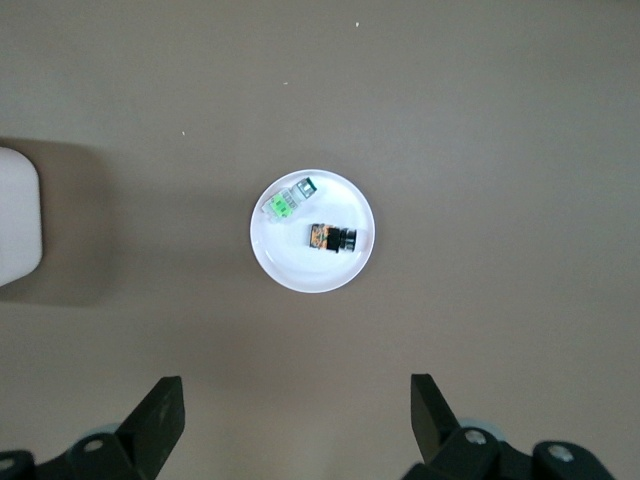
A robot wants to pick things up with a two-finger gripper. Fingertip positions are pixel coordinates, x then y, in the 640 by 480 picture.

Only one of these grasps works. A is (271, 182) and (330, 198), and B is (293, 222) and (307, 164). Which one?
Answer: B

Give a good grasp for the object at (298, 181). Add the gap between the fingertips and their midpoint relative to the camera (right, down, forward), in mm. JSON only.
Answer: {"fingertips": [[312, 216], [313, 253]], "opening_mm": 57, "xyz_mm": [-14, -10, 583]}

